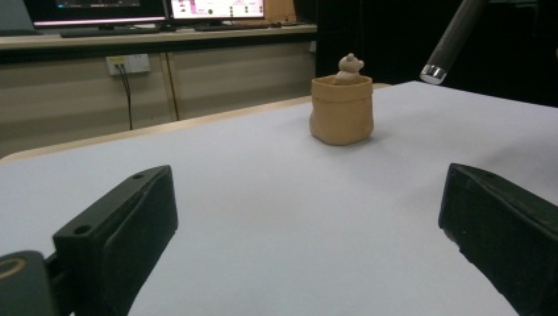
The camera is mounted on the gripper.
Quick check: width of the pouch (meters)? No need to be exact.
0.08 m
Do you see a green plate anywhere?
no
